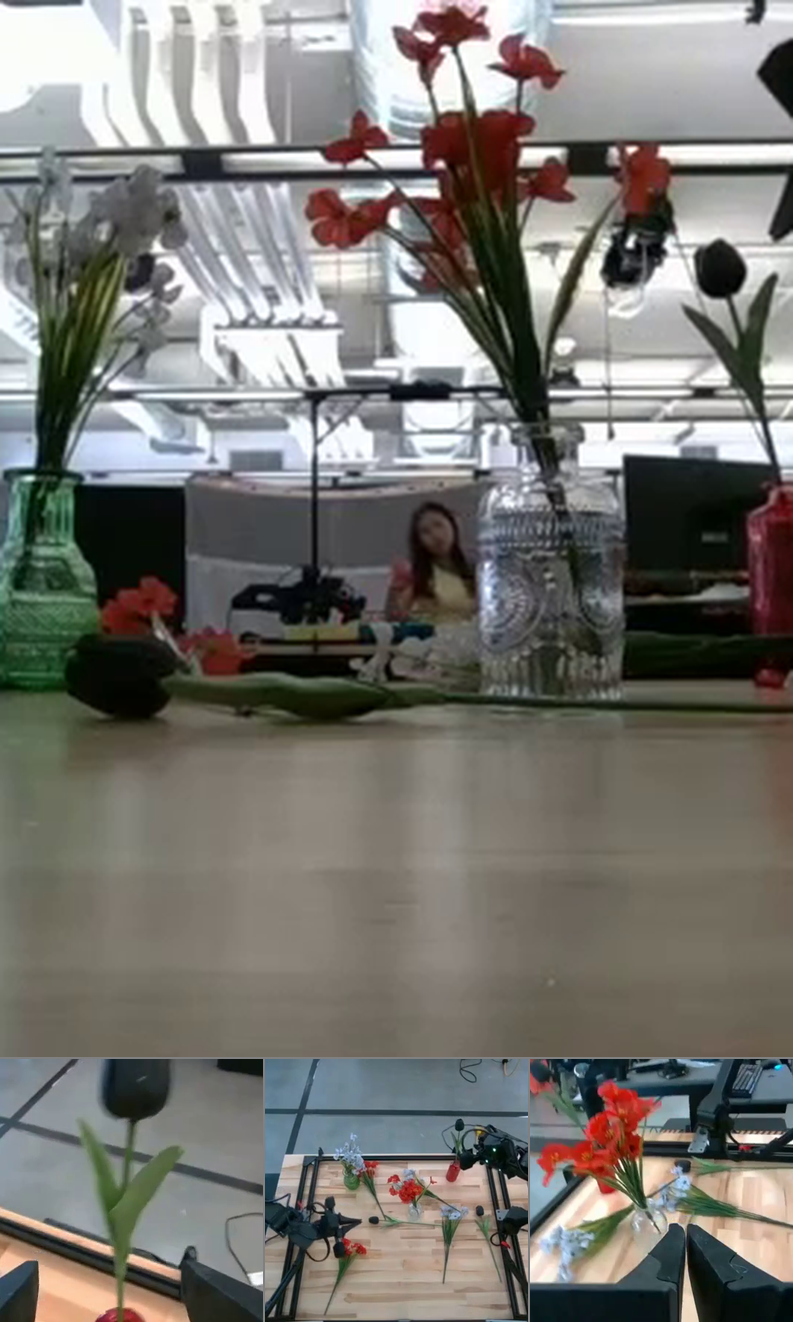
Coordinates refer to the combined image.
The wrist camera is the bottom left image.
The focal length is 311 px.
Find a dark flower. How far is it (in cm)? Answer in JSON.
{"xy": [135, 1083], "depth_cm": 13.8}
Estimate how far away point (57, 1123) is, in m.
2.028
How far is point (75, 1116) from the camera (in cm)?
206.6
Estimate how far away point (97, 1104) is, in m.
2.123
